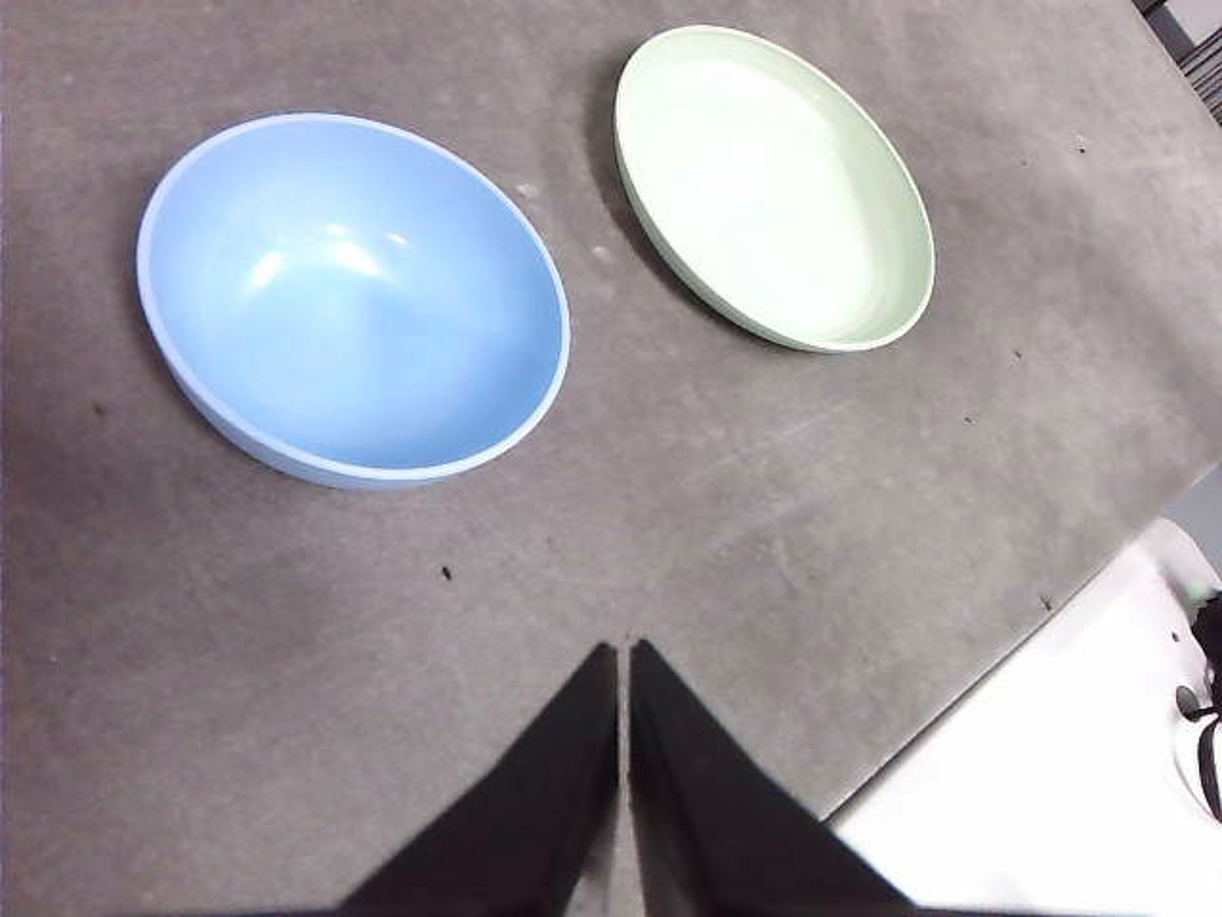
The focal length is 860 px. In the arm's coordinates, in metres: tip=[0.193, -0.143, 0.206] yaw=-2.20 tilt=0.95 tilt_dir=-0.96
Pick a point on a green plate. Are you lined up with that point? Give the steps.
Green plate: pixel (770, 191)
Where the gripper would land, going straight down: (383, 832)
Error right in the picture ≈ 0.164 m
Error up in the picture ≈ 0.333 m
Picture right, in the arm's axes = (cos(yaw), sin(yaw)) = (cos(-2.20), sin(-2.20)) = (-0.589, -0.808)
Picture up, in the arm's axes = (-sin(yaw), cos(yaw)) = (0.808, -0.589)
Move = error right × picture right + error up × picture up = 0.164 × (-0.589, -0.808) + 0.333 × (0.808, -0.589) = (0.172, -0.329) m
Goal = tip + move = (0.193, -0.143) + (0.172, -0.329) = (0.365, -0.472) m
Length of the move = √(0.172² + (-0.329)²) = 0.371 m
Lined up (within 0.02 m)? 0.371 ≥ 0.02, so no
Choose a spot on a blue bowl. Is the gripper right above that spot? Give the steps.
Blue bowl: pixel (354, 304)
Where the gripper would land, going straight down: (383, 832)
Error right in the picture ≈ -0.040 m
Error up in the picture ≈ 0.180 m
Picture right, in the arm's axes = (cos(yaw), sin(yaw)) = (cos(-2.20), sin(-2.20)) = (-0.589, -0.808)
Picture up, in the arm's axes = (-sin(yaw), cos(yaw)) = (0.808, -0.589)
Move = error right × picture right + error up × picture up = -0.040 × (-0.589, -0.808) + 0.180 × (0.808, -0.589) = (0.169, -0.074) m
Goal = tip + move = (0.193, -0.143) + (0.169, -0.074) = (0.362, -0.217) m
Length of the move = √(0.169² + (-0.074)²) = 0.184 m
Lined up (within 0.02 m)? 0.184 ≥ 0.02, so no
